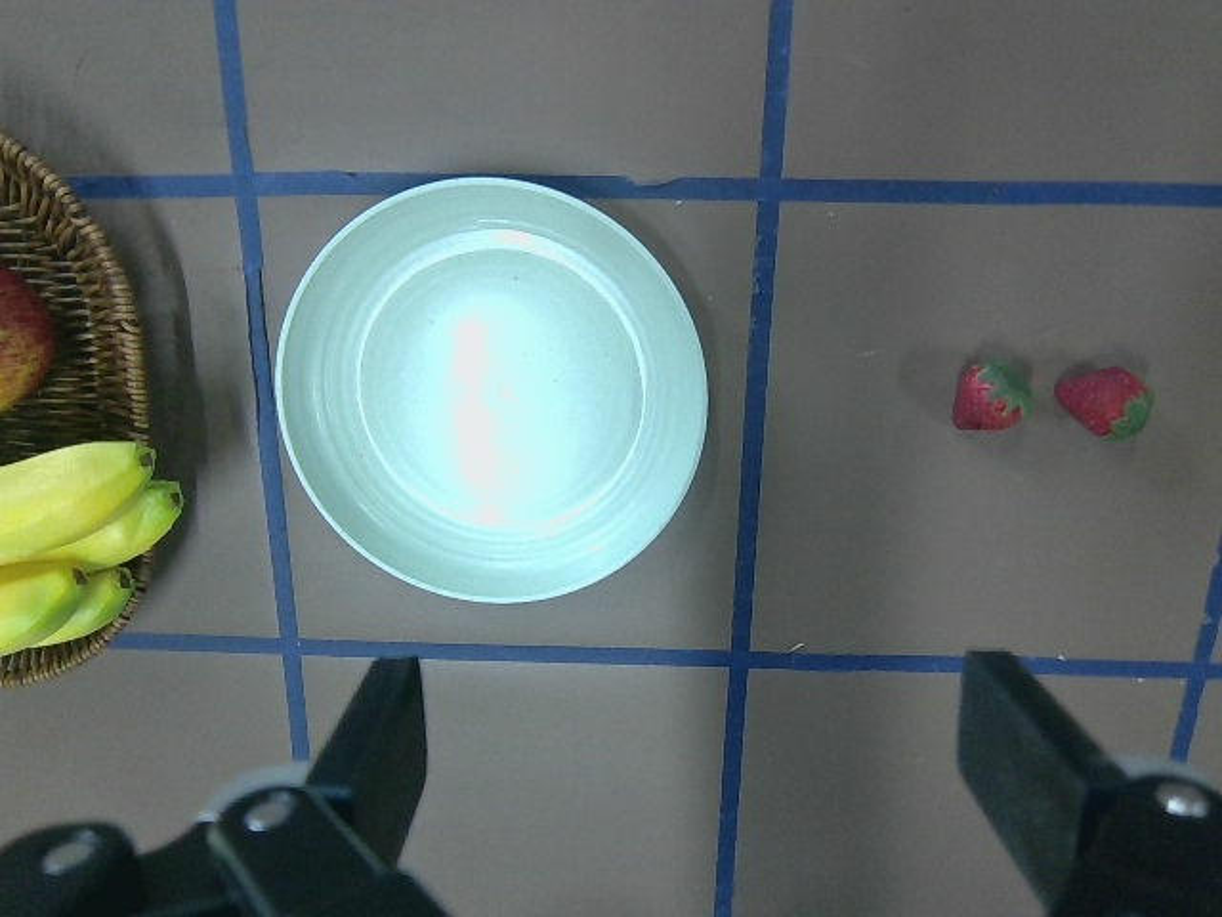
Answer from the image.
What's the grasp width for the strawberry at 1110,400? 3.5 cm
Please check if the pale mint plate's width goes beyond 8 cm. yes
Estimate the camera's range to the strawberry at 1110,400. 39.2 cm
